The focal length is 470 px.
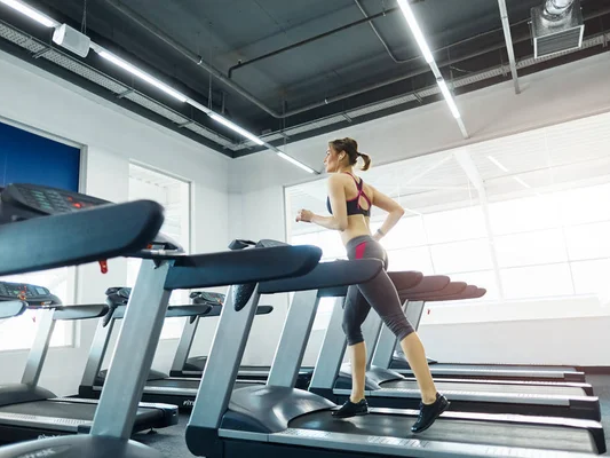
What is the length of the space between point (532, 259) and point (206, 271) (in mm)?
10760

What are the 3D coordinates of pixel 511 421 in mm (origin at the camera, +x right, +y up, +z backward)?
(1042, -975, -2364)

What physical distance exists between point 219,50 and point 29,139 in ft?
7.35

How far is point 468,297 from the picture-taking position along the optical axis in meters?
3.92

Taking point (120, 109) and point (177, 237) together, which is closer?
point (120, 109)

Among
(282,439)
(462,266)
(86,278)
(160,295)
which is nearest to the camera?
(160,295)

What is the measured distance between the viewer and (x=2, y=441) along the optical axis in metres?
2.84

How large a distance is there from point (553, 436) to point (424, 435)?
571 millimetres

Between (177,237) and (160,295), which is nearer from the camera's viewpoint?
(160,295)

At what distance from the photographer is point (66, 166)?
513cm

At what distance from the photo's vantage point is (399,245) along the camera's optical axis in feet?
36.8

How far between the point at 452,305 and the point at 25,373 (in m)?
8.78

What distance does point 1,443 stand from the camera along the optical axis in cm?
288

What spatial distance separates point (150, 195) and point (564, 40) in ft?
23.0

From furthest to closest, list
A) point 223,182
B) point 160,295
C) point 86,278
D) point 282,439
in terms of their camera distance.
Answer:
1. point 223,182
2. point 86,278
3. point 282,439
4. point 160,295

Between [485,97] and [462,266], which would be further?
[462,266]

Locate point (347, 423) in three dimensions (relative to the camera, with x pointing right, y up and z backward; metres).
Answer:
(0.21, -0.97, -2.34)

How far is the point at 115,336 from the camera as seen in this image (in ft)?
17.1

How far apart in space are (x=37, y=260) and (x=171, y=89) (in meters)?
4.14

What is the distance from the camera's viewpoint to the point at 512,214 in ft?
35.0

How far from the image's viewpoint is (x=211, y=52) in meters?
5.45

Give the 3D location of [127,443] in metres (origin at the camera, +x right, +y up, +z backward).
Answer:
(-0.48, -0.58, -1.28)

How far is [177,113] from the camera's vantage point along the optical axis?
5967 millimetres
